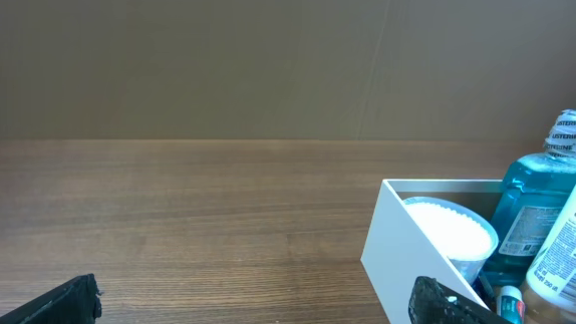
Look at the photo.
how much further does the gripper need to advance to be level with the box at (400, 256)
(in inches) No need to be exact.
6
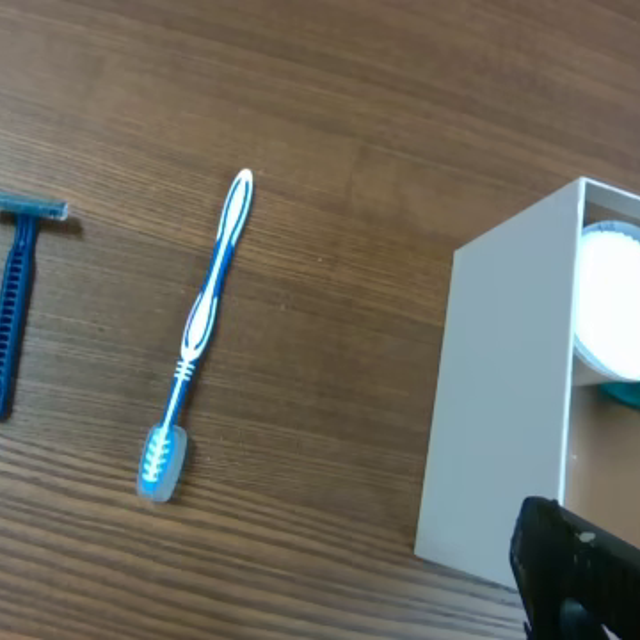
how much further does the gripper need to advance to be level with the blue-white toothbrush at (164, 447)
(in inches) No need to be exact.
6
